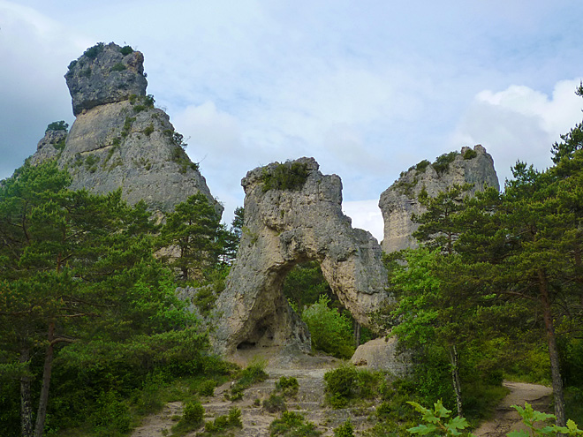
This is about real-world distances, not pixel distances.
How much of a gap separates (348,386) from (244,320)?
9007mm

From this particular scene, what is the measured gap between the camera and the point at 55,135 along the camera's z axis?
6438cm

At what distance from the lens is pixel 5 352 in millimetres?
13266

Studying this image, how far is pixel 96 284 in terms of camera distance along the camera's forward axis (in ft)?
47.3

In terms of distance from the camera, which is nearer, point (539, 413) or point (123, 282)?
point (539, 413)

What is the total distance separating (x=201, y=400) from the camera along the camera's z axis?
2030cm

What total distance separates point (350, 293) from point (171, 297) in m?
9.58

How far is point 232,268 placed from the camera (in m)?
29.1

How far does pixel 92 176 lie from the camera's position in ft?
168

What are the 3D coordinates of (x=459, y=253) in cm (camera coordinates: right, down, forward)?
(684, 144, 1827)

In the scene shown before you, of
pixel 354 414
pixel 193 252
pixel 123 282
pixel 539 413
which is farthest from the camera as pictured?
pixel 193 252

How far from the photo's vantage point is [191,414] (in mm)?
17000

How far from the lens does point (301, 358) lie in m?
26.2

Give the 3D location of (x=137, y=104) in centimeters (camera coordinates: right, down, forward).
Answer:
(-1887, -1395, 5500)

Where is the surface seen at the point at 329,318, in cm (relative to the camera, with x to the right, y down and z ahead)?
(257, 683, 3073)

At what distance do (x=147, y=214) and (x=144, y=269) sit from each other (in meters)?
18.9

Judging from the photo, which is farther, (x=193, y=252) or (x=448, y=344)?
(x=193, y=252)

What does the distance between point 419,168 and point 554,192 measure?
3928cm

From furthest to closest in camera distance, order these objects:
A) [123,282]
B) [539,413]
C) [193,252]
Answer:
[193,252], [123,282], [539,413]

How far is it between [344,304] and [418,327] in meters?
9.48

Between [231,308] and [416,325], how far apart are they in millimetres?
13423

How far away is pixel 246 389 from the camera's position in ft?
69.1

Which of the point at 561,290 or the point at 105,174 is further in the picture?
the point at 105,174
